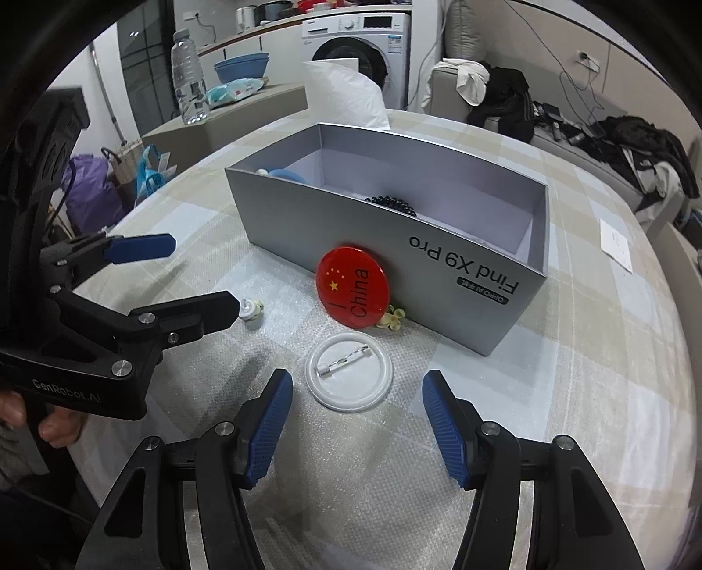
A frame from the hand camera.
(1) Is there a white pin badge in this image?
Solution: Yes.
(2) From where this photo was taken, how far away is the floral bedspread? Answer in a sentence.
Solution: I can't tell, because I don't see any floral bedspread.
(3) Does the photo show a grey box?
Solution: Yes.
(4) How much distance separates the camera from the point at (546, 176)? Answer in a sentence.
Solution: The distance from the camera to the point at (546, 176) is 28.3 centimeters.
